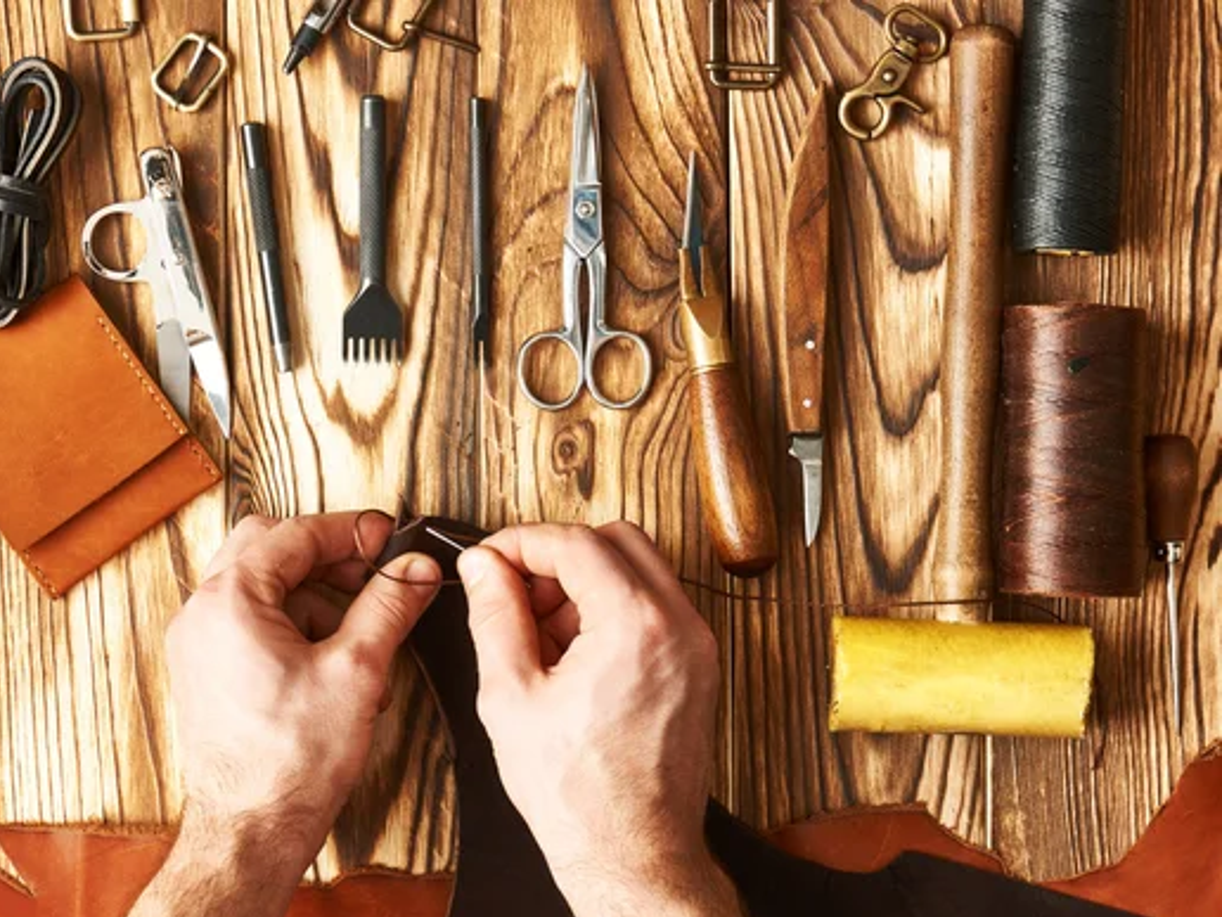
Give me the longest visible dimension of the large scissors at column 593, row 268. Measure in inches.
About 5.8 in.

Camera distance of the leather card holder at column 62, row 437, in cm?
About 99.7 cm.

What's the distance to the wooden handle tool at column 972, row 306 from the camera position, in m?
About 0.977 m.

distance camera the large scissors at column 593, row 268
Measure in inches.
About 39.2 in.

